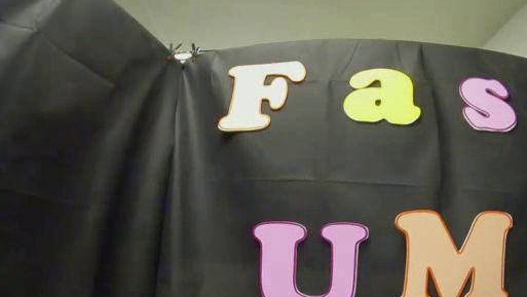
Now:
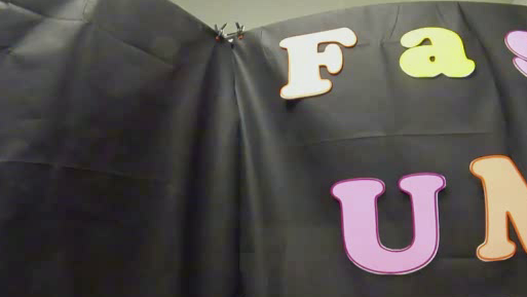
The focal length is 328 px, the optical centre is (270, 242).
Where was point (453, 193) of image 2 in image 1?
[375, 245]
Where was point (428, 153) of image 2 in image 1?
[355, 202]
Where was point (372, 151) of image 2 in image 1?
[299, 195]
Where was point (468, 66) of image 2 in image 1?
[414, 113]
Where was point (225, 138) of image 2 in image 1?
[156, 165]
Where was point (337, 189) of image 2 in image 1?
[259, 230]
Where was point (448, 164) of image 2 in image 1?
[373, 215]
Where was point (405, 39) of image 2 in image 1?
[355, 79]
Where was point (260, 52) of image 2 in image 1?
[207, 78]
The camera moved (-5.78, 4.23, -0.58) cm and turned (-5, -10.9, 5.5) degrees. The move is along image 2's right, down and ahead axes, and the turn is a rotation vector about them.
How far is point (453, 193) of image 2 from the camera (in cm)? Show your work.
Match in image 1: (375, 245)
Lens distortion: too large to triangulate
Estimated depth ~ 75.7 cm
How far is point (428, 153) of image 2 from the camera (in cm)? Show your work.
Match in image 1: (355, 202)
Lens distortion: too large to triangulate
Estimated depth ~ 78.4 cm
